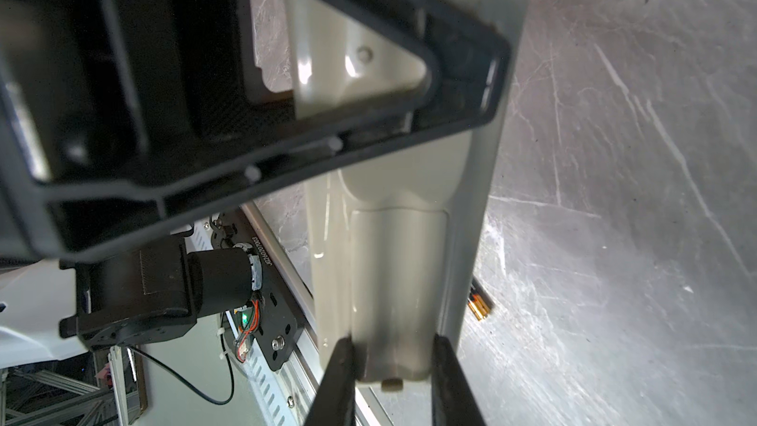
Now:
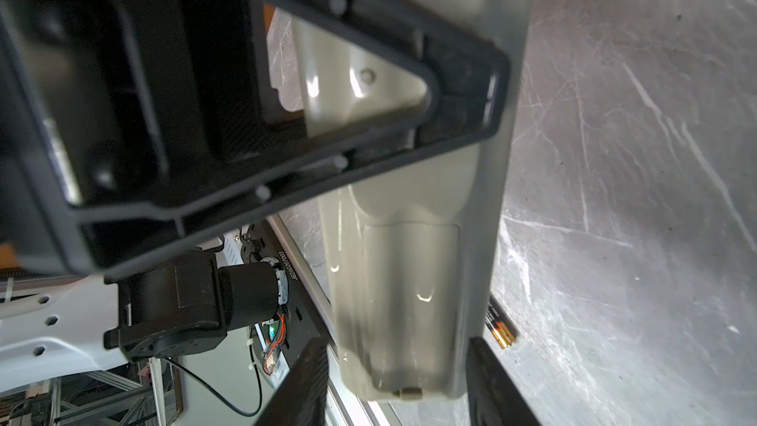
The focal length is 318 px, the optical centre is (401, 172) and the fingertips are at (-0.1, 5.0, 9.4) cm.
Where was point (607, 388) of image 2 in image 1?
[576, 352]
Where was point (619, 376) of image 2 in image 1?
[587, 339]
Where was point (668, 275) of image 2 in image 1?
[632, 243]
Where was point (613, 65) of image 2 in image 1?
[585, 46]
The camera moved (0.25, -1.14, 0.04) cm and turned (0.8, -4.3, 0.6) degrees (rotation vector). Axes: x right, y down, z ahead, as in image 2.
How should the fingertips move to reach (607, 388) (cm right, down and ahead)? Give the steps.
In image 1: (576, 352)
Lens distortion: small
With the camera's turn undone = (576, 352) rotated by (-0.8, 4.3, -0.6) degrees = (612, 364)
Disparity in y = 364 - 388 = -24 px
Pixels from centre = 364 - 172 = 192 px
Depth = (focal length · move down - pixels from centre · move ahead) / disparity = (318 · (-1.14) - 192 · 0.04) / (-24) = (-362.52 - 7.68) / (-24) = -370.2 / (-24) = 15.4 cm
Right of the camera ≈ 10.0 cm
Down from the camera ≈ 9.8 cm
Offset = (right, down, depth) - fingertips = (10.0, 9.8, 15.4) - (-0.1, 5.0, 9.4) = (10.1, 4.8, 6.0) cm
Would the fingertips close on that exact spot? no
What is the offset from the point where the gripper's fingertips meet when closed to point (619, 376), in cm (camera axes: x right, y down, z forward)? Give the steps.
In image 1: (587, 339)
Lens distortion: small, but non-square pixels can throw off triangulation
Estimated depth ≈ 16.2 cm
Right of the camera ≈ 11.2 cm
Down from the camera ≈ 9.8 cm
Offset = (right, down, depth) - fingertips = (11.2, 9.8, 16.2) - (-0.1, 5.0, 9.4) = (11.3, 4.8, 6.8) cm
Would the fingertips close on that exact spot? no
